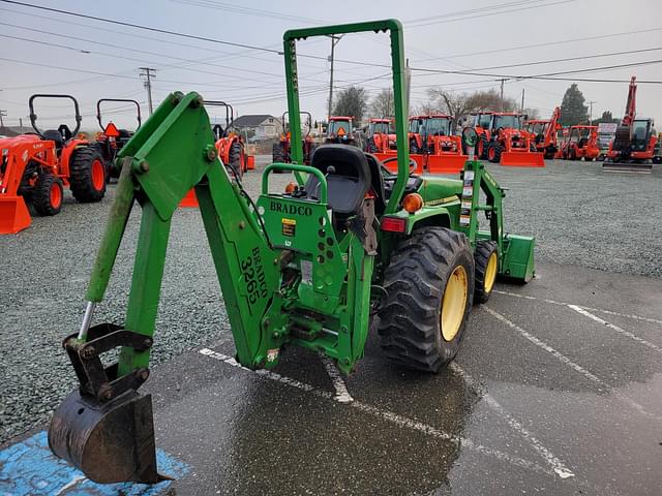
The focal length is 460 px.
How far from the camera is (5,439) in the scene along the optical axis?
264cm

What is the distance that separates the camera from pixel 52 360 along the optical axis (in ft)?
11.6

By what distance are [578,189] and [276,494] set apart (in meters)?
15.2

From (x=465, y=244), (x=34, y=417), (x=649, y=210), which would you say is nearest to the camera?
(x=34, y=417)

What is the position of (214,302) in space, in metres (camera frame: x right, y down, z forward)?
(-1.24, 0.58, 4.89)

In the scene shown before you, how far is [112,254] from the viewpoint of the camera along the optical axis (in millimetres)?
1926

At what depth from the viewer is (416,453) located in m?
2.65

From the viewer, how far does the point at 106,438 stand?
1855 mm

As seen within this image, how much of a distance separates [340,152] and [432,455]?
2.02 metres

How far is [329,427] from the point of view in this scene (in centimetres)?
288

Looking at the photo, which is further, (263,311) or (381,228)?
(381,228)

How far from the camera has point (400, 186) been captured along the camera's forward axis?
332 centimetres

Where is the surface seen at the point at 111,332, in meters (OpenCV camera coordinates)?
(-0.97, 0.37, 2.02)

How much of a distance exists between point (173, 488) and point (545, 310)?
403cm

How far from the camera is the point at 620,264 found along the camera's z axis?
6.61 meters

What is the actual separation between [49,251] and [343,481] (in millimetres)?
6163

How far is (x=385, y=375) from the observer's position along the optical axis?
3.48m

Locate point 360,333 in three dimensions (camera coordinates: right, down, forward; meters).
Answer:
(0.18, 0.53, 2.83)

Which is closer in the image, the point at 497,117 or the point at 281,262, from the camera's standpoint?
the point at 281,262

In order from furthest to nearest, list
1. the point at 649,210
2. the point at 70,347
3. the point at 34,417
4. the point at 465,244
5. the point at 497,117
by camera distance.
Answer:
the point at 497,117, the point at 649,210, the point at 465,244, the point at 34,417, the point at 70,347

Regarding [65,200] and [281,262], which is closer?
[281,262]

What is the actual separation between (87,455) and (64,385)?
1.65 meters

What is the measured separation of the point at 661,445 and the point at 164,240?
3.07m
